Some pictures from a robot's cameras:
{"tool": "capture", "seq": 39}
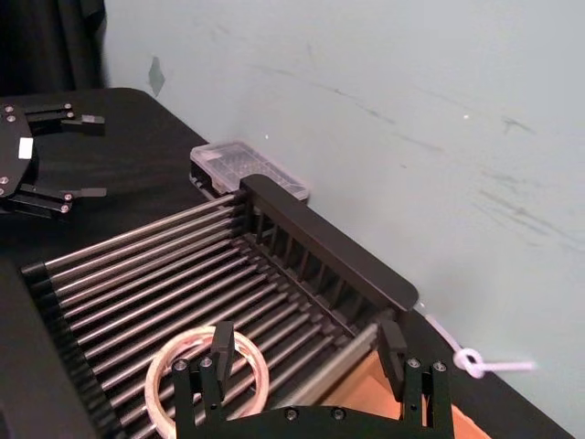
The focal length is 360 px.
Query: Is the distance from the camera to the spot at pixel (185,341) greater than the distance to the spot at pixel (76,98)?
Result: nope
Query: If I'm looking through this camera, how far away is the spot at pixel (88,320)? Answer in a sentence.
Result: The depth is 30.9 cm.
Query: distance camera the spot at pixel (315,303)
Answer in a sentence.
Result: Its depth is about 36.8 cm.
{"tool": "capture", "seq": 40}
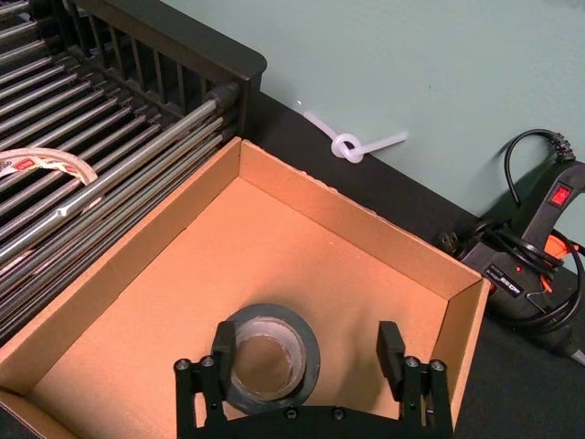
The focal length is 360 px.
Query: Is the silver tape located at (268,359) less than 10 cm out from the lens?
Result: nope
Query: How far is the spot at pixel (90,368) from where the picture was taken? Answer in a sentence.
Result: The depth is 19.9 cm.
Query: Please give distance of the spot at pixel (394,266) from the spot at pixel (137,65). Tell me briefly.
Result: Around 25.7 cm.
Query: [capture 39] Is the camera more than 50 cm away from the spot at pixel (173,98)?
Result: yep
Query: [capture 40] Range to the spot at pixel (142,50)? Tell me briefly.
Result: Roughly 28.2 cm.
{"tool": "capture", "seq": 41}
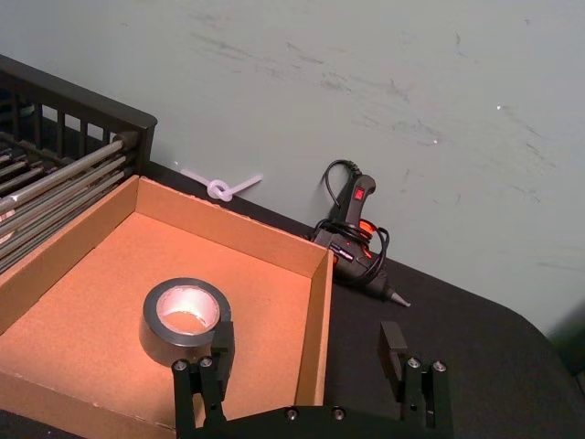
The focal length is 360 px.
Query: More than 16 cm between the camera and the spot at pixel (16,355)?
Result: yep
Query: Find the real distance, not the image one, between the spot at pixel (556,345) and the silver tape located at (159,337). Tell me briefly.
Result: About 47.6 cm.
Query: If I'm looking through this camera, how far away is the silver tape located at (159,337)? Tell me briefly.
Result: About 22.4 cm.
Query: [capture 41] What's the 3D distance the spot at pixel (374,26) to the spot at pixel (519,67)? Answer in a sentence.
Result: I'd say 13.6 cm.
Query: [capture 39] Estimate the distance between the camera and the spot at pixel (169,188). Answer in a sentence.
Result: The spot at pixel (169,188) sits about 50.2 cm away.
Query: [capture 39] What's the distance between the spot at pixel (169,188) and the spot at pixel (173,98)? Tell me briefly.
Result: Straight line: 26.4 cm.
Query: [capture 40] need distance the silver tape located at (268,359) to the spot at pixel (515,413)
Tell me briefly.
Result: Estimated: 15.9 cm.
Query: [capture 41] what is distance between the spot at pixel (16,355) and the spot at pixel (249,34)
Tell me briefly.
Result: ~32.2 cm
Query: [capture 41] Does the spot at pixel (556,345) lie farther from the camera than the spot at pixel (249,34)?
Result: yep
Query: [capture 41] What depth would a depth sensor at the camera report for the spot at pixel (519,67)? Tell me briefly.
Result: Looks like 32.1 cm.
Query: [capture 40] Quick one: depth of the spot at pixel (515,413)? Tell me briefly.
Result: Somewhere near 22.5 cm.
